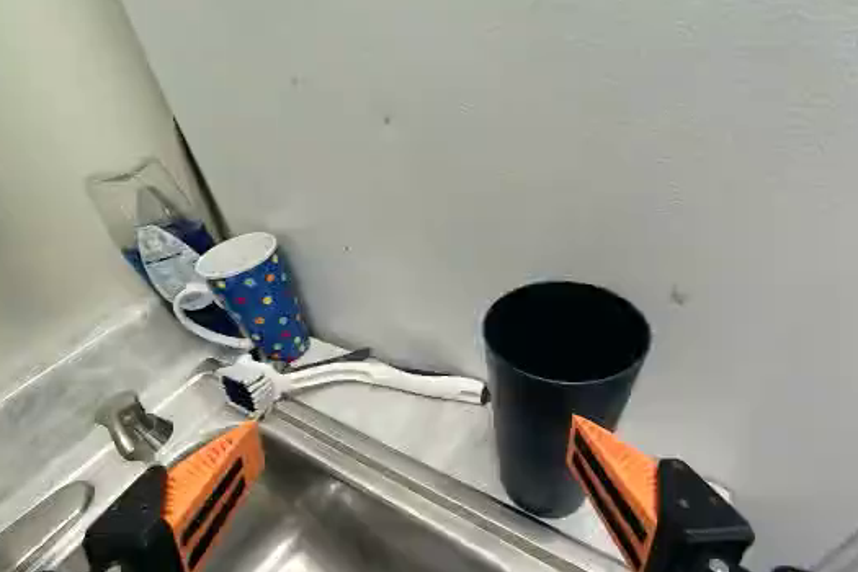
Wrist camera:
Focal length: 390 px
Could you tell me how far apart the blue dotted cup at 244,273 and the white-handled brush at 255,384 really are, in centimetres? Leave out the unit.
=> 11.5
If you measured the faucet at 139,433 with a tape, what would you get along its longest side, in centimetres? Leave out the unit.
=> 7.0
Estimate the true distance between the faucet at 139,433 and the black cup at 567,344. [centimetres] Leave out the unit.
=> 43.2
